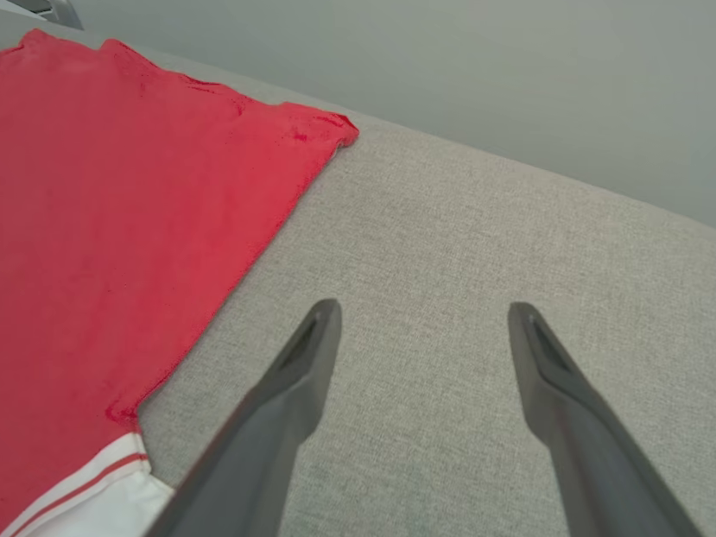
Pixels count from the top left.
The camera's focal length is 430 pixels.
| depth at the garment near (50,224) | 29 cm. |
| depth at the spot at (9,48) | 42 cm. |
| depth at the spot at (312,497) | 20 cm. |
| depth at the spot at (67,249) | 28 cm. |
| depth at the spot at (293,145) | 35 cm. |
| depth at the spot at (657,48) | 38 cm. |
